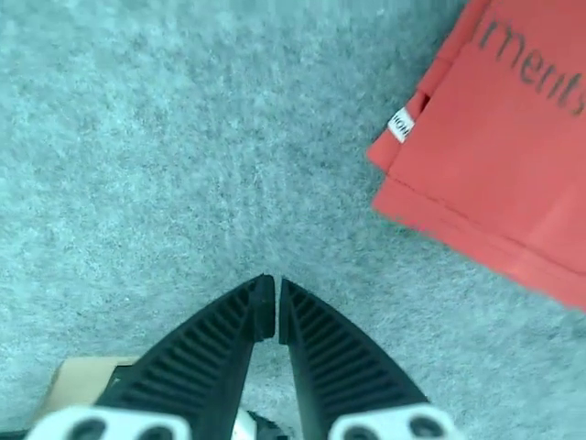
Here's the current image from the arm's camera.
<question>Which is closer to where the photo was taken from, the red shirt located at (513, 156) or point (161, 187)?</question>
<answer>The red shirt located at (513, 156).</answer>
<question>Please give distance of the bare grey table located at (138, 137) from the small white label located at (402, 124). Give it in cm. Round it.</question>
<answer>Approx. 13 centimetres.</answer>
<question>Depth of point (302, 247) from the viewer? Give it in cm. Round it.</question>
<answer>Approx. 24 centimetres.</answer>
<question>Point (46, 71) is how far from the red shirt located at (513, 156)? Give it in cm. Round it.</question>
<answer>Approx. 23 centimetres.</answer>
